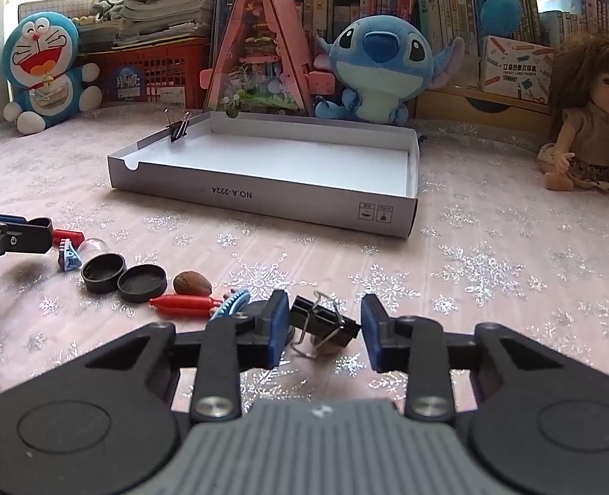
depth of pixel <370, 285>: 25 centimeters.
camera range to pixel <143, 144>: 39 centimeters.
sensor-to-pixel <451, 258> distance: 27 centimeters.
